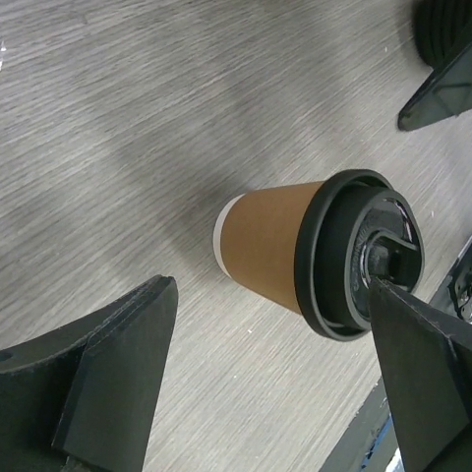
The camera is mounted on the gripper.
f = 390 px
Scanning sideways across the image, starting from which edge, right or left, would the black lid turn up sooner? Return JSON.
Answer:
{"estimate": "right"}
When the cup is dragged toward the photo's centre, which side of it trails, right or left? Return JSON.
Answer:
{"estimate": "right"}
